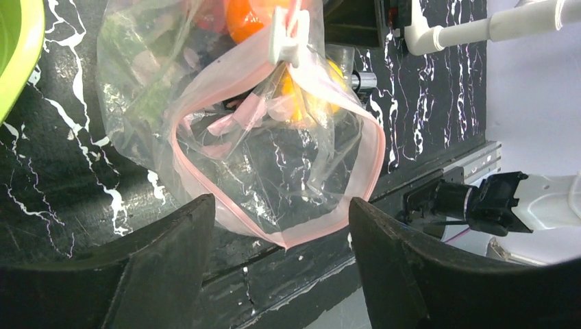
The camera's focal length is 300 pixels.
the surface at (355,317) depth from viewpoint: 0.445m
the surface at (375,72) depth from viewpoint: 0.413m
the surface at (18,234) depth from viewpoint: 0.207m
